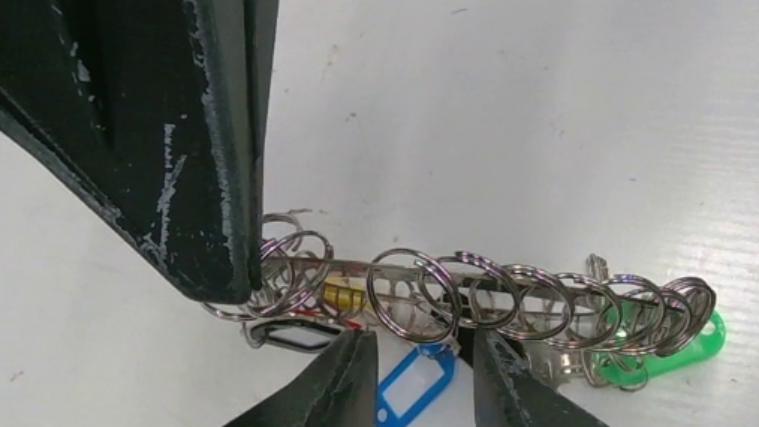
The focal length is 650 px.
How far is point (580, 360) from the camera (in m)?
0.25
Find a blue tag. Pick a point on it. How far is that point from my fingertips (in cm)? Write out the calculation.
Where the fingertips would meet: at (420, 338), depth ≈ 14.9 cm
Blue tag: at (391, 421), depth ≈ 28.6 cm
Forward = object depth - fingertip depth = 28.6 - 14.9 = 13.7 cm
Right of the fingertips ≈ -1.4 cm
Down from the fingertips ≈ 5.4 cm
Distance = √(forward² + right² + down²) = √(13.7² + (-1.4)² + 5.4²) = 14.8 cm
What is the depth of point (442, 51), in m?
0.32
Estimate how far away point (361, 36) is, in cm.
34.0
